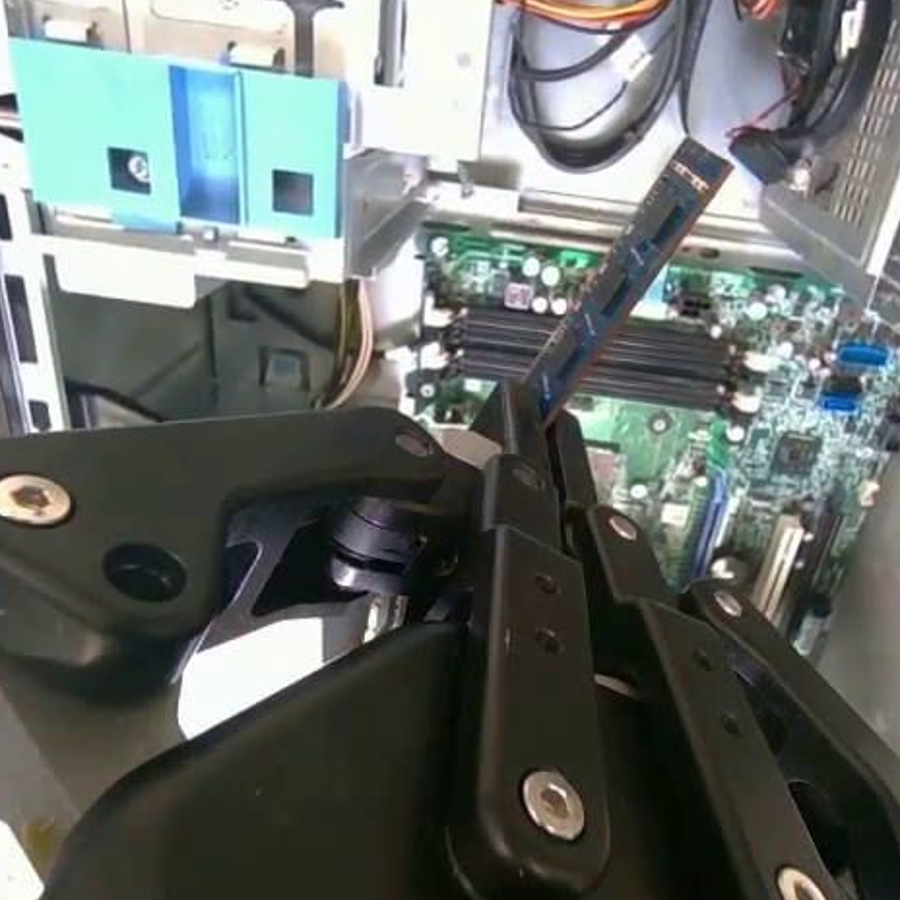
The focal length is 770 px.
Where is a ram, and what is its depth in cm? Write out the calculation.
Pixel: (631, 280)
Endpoints: (535, 408), (709, 151)
Span in the image = √((709 - 535)² + (408 - 151)²) = 310 px
Physical span ≈ 5.6 cm
Distance from the camera = focal length × physical span / span in the image = 770 × 5.6 / 310 = 13.9 cm
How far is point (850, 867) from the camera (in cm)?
8.5
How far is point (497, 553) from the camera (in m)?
0.094
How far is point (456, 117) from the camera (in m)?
0.195
